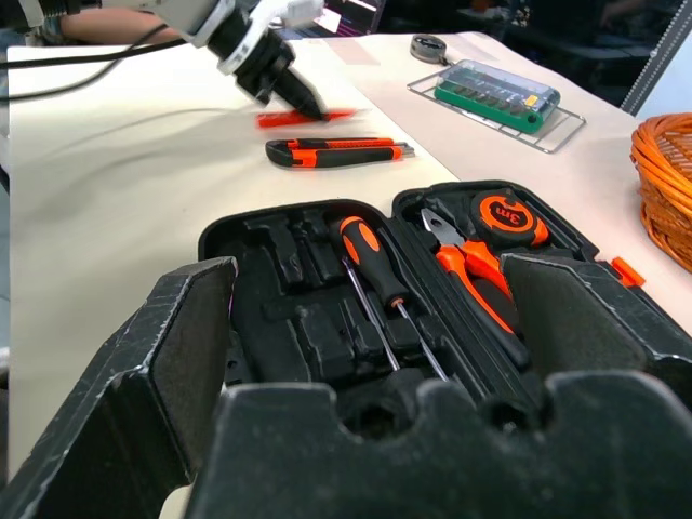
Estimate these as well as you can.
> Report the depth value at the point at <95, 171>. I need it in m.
0.358 meters
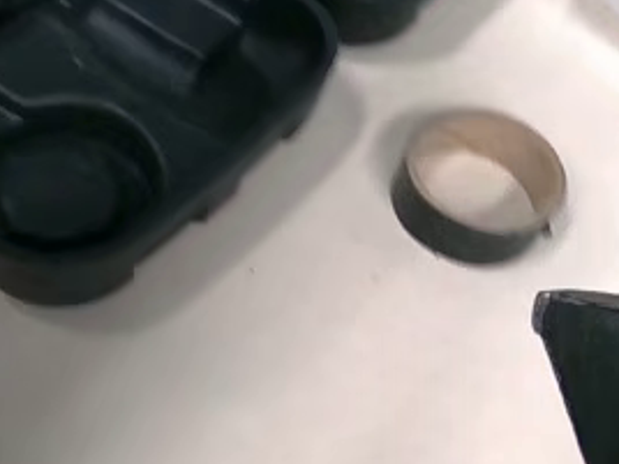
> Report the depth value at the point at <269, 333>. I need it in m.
0.257 meters
